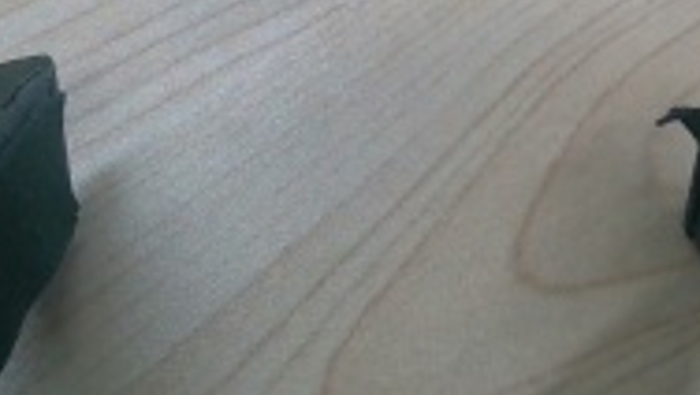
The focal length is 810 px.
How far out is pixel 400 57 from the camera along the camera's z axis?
0.373ft

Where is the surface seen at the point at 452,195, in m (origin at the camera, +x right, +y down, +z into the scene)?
(0.013, 0.000, 0.108)

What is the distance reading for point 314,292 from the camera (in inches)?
4.05

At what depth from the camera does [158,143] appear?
0.108m

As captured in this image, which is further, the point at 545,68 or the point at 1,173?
the point at 545,68

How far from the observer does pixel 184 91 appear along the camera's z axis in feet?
0.363

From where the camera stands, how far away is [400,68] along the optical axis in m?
0.113

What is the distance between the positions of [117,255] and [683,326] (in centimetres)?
7.2

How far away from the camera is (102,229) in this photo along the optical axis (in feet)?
0.342

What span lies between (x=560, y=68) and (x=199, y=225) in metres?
0.055

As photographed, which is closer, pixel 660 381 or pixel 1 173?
pixel 1 173

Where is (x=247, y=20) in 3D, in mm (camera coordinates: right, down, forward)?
(-15, -26, 114)

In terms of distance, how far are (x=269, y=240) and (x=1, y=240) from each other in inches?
1.46

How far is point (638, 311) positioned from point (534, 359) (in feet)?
0.049

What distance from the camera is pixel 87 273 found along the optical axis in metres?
0.102

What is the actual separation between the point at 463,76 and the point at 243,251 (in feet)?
0.128

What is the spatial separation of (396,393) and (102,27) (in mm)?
64

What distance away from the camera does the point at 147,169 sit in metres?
0.107

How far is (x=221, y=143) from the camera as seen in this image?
0.356ft

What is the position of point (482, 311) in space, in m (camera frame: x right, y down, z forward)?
(0.016, 0.014, 0.103)
